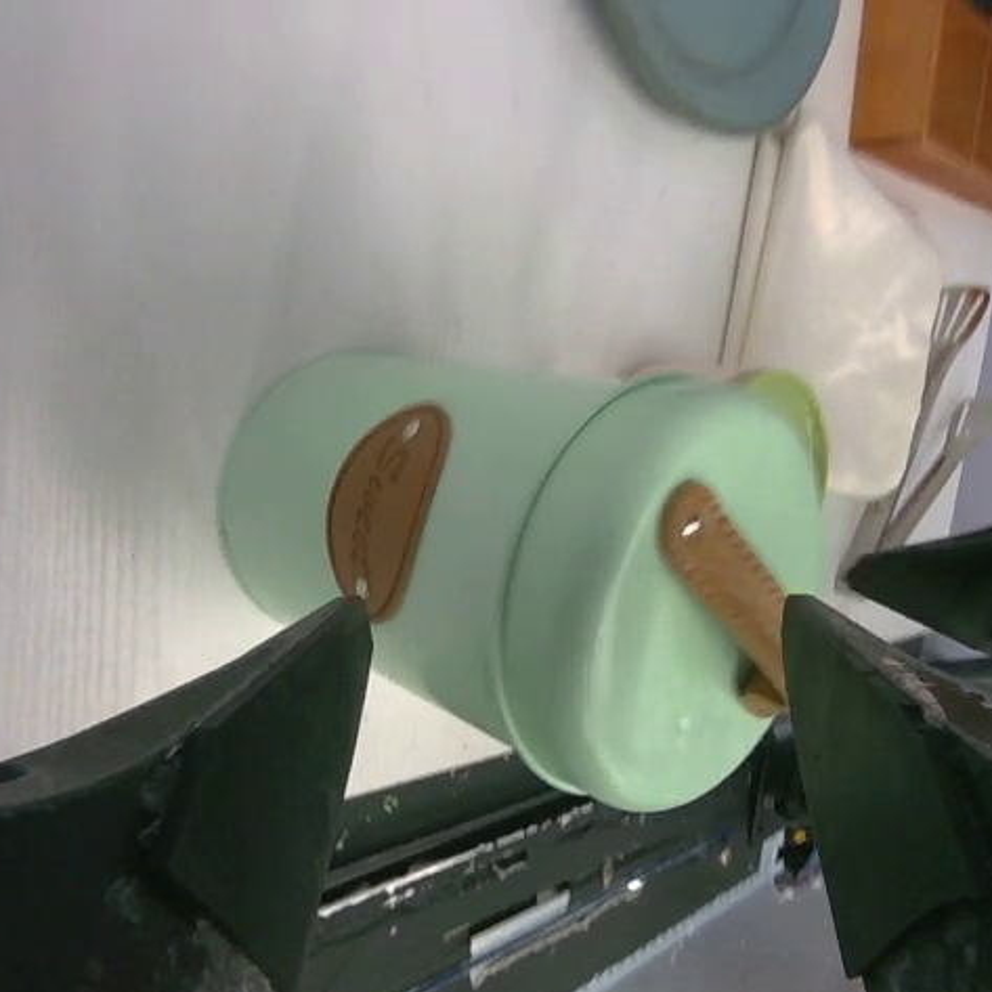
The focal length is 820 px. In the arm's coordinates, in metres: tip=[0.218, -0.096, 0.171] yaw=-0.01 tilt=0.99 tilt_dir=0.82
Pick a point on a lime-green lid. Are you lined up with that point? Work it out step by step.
Lime-green lid: pixel (615, 665)
Spot straight below the gripper: (279, 514)
Offset right in the picture ≈ 0.019 m
Offset up in the picture ≈ -0.019 m
Picture right, in the arm's axes = (cos(yaw), sin(yaw)) = (cos(-0.01), sin(-0.01)) = (1.000, -0.010)
Picture up, in the arm's axes = (-sin(yaw), cos(yaw)) = (0.010, 1.000)
Move = offset right * picture right + offset up * picture up = 0.019 * (1.000, -0.010) + (-0.019) * (0.010, 1.000) = (0.019, -0.019) m
Goal = tip + move = (0.218, -0.096) + (0.019, -0.019) = (0.237, -0.115) m
Length of the move = sqrt(0.019^2 + (-0.019)^2) = 0.027 m
Lined up (within 0.02 m)? 0.027 >= 0.02, so no
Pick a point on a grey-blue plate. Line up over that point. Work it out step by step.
Grey-blue plate: pixel (730, 63)
Spot straight below the gripper: (279, 514)
Offset right in the picture ≈ 0.264 m
Offset up in the picture ≈ 0.176 m
Picture right, in the arm's axes = (cos(yaw), sin(yaw)) = (cos(-0.01), sin(-0.01)) = (1.000, -0.010)
Picture up, in the arm's axes = (-sin(yaw), cos(yaw)) = (0.010, 1.000)
Move = offset right * picture right + offset up * picture up = 0.264 * (1.000, -0.010) + 0.176 * (0.010, 1.000) = (0.266, 0.173) m
Goal = tip + move = (0.218, -0.096) + (0.266, 0.173) = (0.484, 0.077) m
Length of the move = sqrt(0.266^2 + 0.173^2) = 0.317 m
Lined up to begin with (within 0.02 m)? 0.317 >= 0.02, so no
